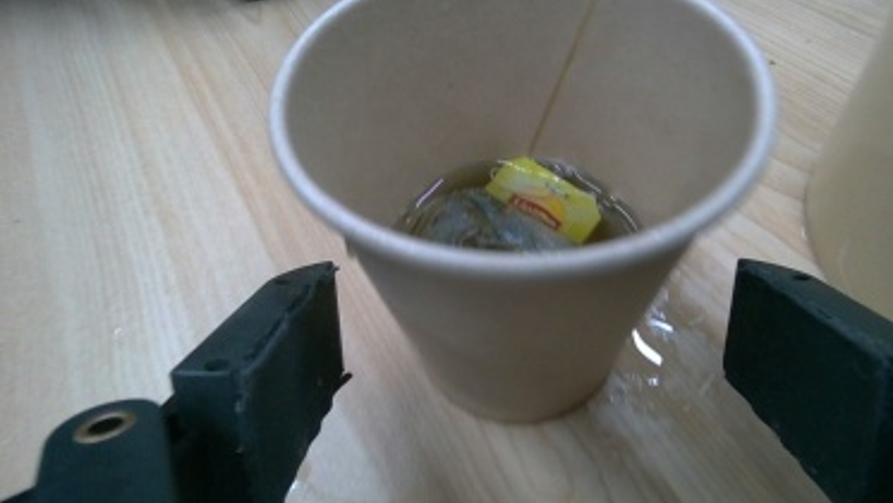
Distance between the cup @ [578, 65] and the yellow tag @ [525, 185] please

3.0 cm

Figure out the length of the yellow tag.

2.6 cm

